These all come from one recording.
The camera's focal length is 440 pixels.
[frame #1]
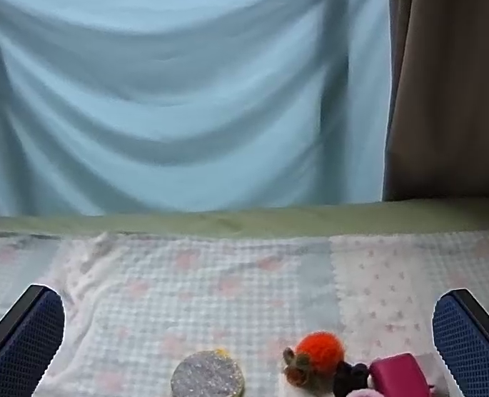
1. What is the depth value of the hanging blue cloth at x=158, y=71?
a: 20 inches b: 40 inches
b: 40 inches
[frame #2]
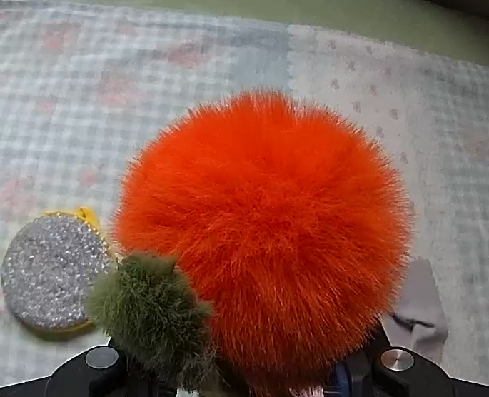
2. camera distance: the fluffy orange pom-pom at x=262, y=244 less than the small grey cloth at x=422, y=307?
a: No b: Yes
b: Yes
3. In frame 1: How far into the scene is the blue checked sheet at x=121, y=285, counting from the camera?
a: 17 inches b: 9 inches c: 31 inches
c: 31 inches
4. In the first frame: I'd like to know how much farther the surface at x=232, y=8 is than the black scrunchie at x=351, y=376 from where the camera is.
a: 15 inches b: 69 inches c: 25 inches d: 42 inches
a: 15 inches
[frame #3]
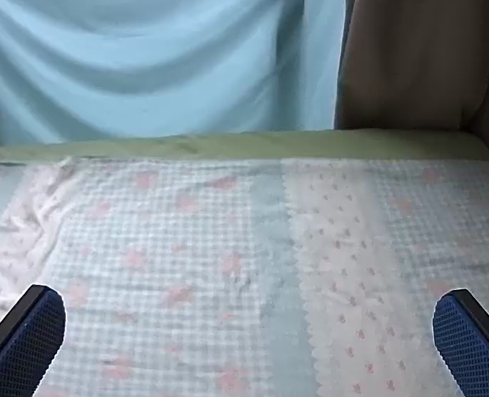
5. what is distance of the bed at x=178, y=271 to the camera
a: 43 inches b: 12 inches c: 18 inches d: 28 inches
d: 28 inches
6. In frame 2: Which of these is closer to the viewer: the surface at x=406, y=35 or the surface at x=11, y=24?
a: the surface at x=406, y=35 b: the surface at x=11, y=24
b: the surface at x=11, y=24
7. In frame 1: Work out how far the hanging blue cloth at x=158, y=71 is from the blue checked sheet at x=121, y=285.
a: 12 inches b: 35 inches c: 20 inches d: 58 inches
c: 20 inches
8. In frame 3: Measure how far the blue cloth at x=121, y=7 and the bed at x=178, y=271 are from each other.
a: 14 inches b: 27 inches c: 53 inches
b: 27 inches
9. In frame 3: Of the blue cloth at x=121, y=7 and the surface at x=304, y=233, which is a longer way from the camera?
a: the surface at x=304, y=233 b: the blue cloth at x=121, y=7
b: the blue cloth at x=121, y=7
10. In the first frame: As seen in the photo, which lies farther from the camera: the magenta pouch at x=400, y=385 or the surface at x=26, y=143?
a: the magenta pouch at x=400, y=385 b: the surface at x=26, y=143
b: the surface at x=26, y=143
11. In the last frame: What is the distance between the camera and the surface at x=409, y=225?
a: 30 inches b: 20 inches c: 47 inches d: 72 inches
a: 30 inches
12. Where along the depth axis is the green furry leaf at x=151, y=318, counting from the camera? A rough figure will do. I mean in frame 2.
3 inches
